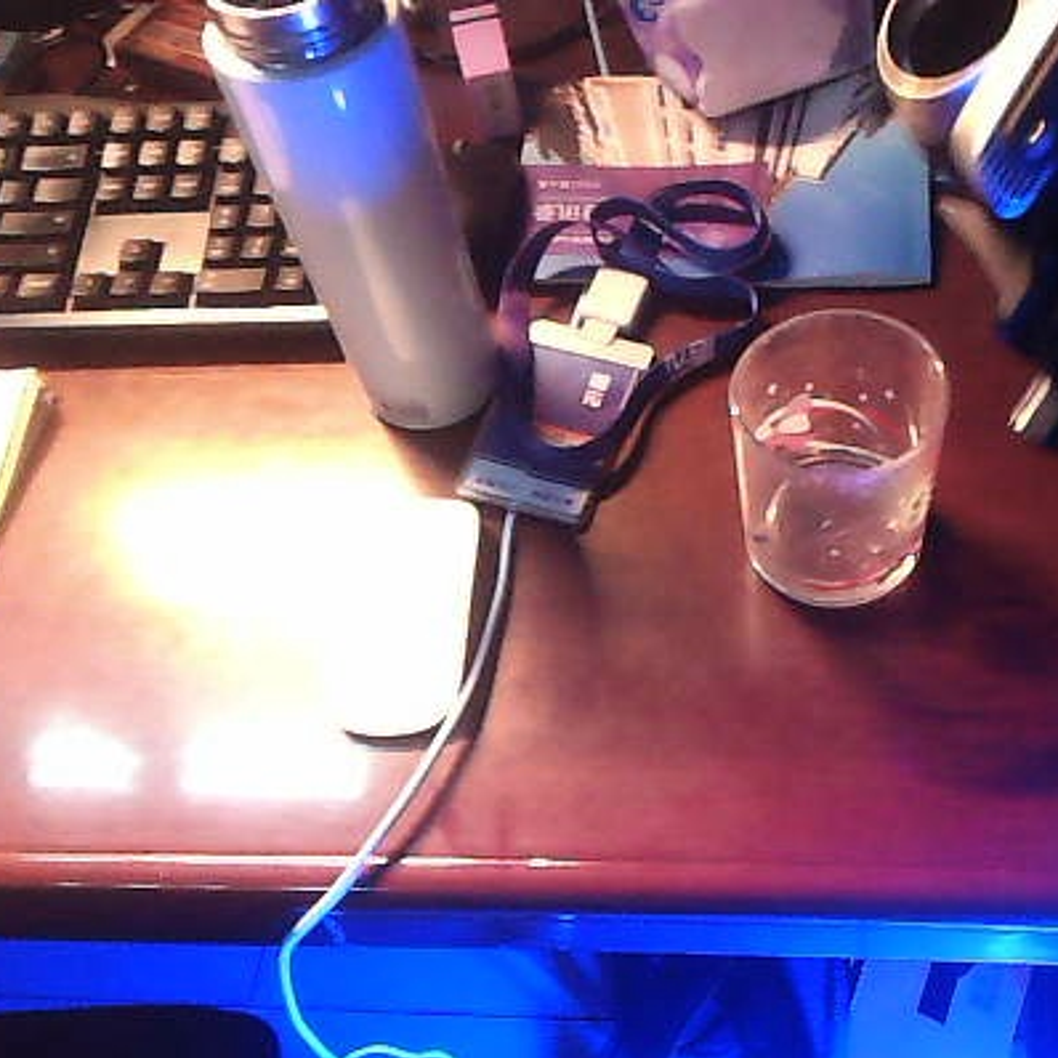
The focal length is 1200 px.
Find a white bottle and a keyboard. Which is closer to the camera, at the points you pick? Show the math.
White bottle: pixel (354, 227), depth ≈ 46.0 cm
Keyboard: pixel (49, 213), depth ≈ 60.0 cm
Compare the depths: 46.0 < 60.0
Closer to the camera: white bottle
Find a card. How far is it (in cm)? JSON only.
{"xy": [580, 373], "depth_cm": 55.7}
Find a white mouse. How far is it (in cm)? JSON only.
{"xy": [400, 612], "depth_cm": 49.7}
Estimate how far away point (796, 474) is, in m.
0.425
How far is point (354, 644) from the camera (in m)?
0.492
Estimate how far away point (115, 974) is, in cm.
136.7
